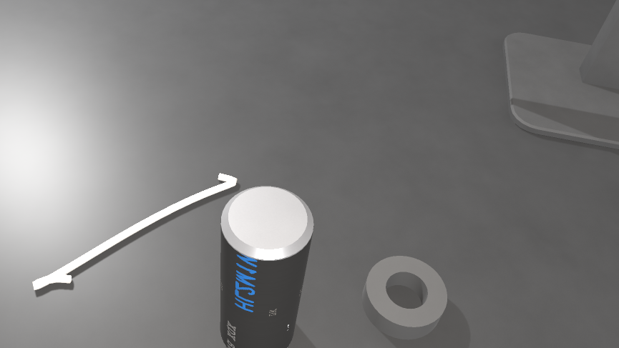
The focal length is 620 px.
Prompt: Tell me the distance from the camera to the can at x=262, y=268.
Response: approximately 34.1 centimeters

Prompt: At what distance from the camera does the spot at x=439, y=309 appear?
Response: approximately 45.5 centimeters

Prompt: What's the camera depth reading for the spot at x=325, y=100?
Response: approximately 62.7 centimeters

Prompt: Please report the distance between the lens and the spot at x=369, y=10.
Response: approximately 74.7 centimeters

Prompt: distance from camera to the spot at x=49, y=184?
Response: approximately 51.7 centimeters

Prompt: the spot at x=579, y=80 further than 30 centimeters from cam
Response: yes

